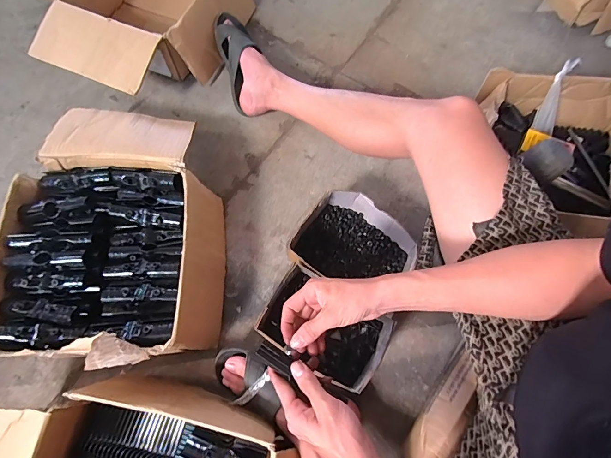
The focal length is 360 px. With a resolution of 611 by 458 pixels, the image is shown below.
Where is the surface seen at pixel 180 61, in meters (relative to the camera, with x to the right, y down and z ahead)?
(-0.277, -0.372, 0.775)

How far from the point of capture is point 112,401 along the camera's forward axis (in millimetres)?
512

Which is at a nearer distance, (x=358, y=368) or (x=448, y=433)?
(x=448, y=433)

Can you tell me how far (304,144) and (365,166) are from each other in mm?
146

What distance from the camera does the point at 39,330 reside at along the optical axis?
0.554 m

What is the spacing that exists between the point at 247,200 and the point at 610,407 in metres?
0.626

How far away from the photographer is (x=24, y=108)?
824 millimetres

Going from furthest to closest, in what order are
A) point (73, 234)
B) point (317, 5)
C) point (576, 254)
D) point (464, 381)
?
point (317, 5) → point (73, 234) → point (464, 381) → point (576, 254)

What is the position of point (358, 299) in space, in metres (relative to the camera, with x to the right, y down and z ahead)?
(0.064, 0.084, 0.428)

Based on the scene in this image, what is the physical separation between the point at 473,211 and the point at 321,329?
0.262 meters

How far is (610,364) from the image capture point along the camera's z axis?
0.312 m

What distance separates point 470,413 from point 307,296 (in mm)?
296

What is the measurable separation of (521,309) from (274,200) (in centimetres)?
49.3

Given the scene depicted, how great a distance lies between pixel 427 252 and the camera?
0.550 meters

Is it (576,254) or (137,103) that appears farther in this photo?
(137,103)

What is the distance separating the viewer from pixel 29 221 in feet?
2.052

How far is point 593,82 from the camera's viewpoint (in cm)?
71.5

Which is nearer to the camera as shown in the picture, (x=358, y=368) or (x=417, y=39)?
(x=358, y=368)

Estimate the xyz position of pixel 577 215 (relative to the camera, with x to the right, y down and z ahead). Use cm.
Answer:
(46.0, -2.3, 60.1)

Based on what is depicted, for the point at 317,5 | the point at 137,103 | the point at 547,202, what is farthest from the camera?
the point at 317,5

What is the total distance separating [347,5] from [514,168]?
2.287 feet

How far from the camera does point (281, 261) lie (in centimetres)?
70.9

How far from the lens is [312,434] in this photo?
39.2 centimetres
